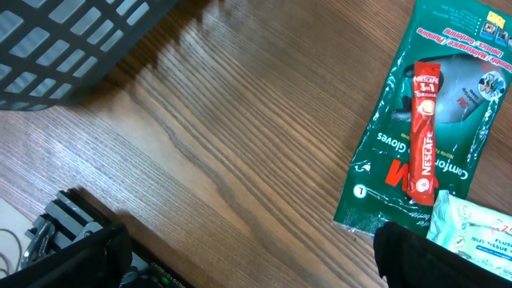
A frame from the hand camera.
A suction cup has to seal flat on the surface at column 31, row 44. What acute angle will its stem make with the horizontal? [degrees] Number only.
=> 4
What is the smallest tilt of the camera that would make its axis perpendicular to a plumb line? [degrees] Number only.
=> 88
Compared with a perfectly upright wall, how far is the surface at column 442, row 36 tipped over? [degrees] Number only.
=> 87
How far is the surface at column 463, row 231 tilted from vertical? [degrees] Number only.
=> 85
